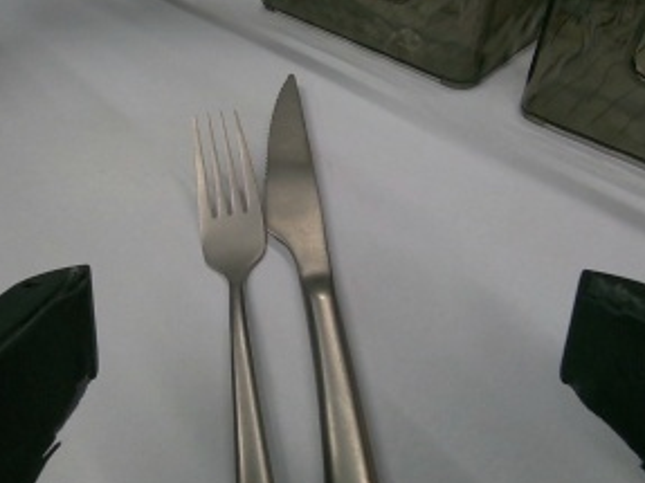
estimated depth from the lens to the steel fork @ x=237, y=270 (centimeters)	16.5
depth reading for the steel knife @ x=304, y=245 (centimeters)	17.0
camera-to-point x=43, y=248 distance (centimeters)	18.0
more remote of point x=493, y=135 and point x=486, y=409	point x=493, y=135
